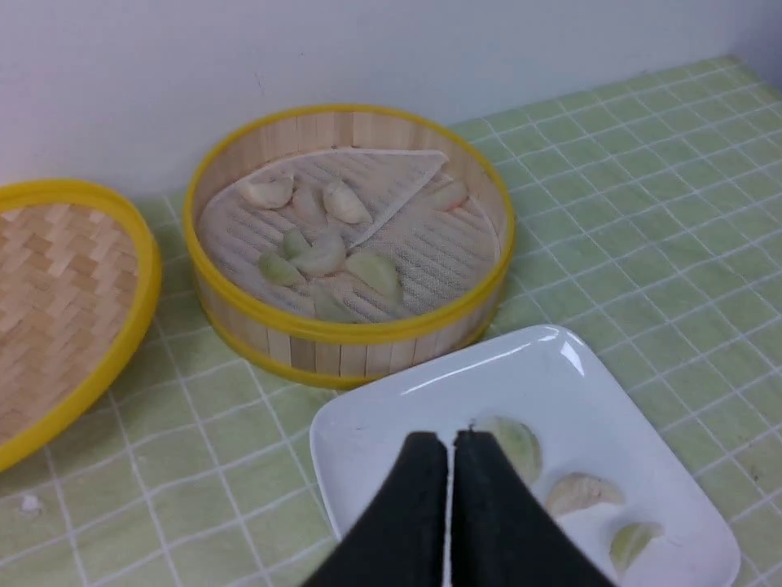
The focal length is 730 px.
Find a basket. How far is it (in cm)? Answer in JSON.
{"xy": [321, 353], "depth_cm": 52.1}
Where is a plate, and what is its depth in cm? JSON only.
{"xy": [530, 377], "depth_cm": 57.0}
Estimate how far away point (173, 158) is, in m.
0.64
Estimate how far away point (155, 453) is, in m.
0.50
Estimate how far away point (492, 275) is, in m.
0.55
